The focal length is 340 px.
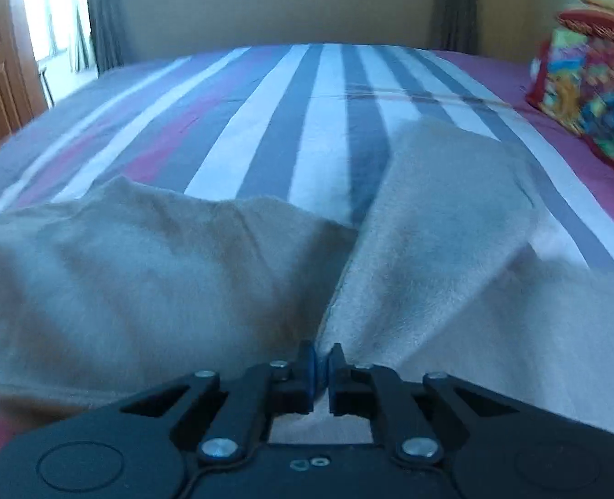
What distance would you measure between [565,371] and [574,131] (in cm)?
54.8

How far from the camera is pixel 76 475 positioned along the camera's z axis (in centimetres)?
3.9

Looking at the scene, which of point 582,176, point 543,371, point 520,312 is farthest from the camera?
point 582,176

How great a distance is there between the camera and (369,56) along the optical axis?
34.20 inches

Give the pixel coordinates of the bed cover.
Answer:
[284,120]

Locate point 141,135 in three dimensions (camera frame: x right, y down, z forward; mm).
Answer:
(-269, -187, 484)

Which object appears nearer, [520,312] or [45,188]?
[520,312]

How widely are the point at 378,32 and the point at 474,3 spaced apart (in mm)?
562

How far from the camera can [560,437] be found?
4.7 cm

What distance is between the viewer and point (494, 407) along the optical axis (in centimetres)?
6.7

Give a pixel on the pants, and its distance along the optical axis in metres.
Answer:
(421, 252), 0.214 metres

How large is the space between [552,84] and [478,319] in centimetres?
66.3

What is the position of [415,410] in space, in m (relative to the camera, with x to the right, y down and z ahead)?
(0.024, 0.036, 0.067)

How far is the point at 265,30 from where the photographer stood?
57.75 inches

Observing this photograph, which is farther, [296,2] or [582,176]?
[296,2]

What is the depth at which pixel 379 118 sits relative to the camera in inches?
18.87

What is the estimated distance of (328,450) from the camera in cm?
5.5

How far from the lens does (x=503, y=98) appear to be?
2.027ft

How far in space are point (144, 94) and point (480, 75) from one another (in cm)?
87.8

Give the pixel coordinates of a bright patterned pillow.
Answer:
(612, 97)
